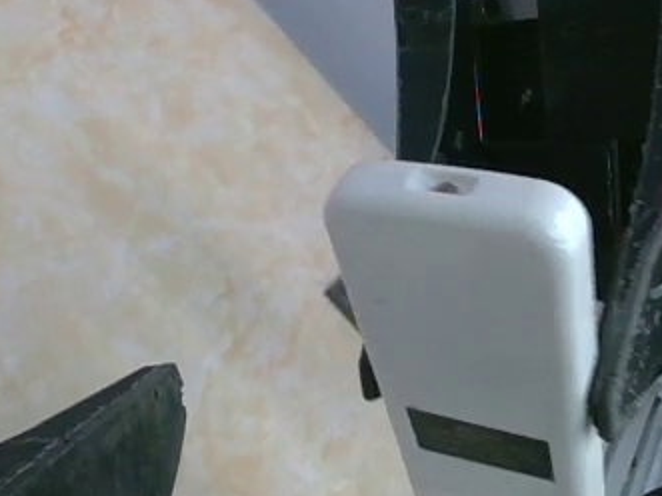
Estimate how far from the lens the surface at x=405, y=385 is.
20.4 centimetres
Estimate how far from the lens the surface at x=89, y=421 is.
11.8 centimetres
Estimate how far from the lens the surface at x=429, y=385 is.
19.9 centimetres
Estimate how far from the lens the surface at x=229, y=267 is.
63.0 centimetres
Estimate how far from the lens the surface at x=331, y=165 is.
77.5 centimetres
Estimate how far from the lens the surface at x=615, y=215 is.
24.1 centimetres
